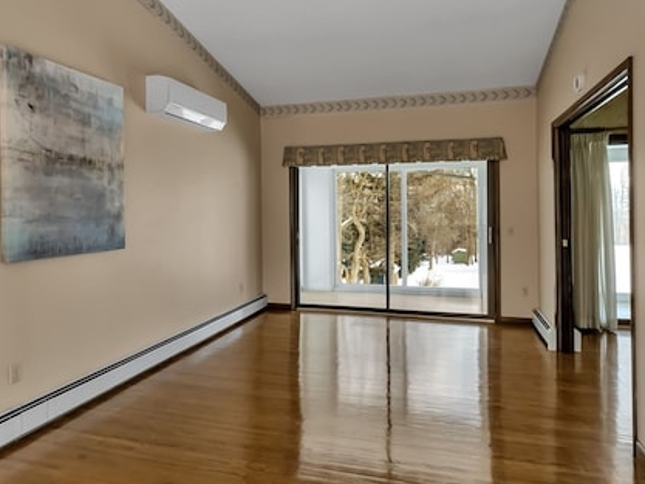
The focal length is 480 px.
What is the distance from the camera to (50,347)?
3100 millimetres

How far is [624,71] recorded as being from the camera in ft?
8.63

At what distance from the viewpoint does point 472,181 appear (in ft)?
19.2

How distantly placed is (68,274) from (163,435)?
1.26m

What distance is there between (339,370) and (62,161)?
2.65m

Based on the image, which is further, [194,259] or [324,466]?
[194,259]

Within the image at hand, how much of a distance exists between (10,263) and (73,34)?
5.27 ft

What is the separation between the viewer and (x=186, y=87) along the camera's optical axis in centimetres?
418

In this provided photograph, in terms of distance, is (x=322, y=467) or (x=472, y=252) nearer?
(x=322, y=467)

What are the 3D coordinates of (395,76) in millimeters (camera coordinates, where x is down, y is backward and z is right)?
(-1826, -5238, 796)

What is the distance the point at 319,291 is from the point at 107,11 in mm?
4264

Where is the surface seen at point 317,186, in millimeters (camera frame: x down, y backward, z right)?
(-761, -6476, -68)

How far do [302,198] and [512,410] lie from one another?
3969 mm

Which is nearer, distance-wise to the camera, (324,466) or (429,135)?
(324,466)

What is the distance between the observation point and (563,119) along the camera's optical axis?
4039 millimetres

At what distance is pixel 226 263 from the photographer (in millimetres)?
5483

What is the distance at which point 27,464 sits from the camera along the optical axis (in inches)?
102

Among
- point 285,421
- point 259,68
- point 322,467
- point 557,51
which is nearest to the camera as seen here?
point 322,467

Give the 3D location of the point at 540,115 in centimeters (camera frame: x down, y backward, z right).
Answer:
(-138, -523, 236)

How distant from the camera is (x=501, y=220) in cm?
566

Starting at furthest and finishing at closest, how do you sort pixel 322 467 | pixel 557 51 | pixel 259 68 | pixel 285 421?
pixel 259 68 > pixel 557 51 > pixel 285 421 > pixel 322 467

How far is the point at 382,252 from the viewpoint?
6267 mm

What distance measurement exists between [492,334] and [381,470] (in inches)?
122
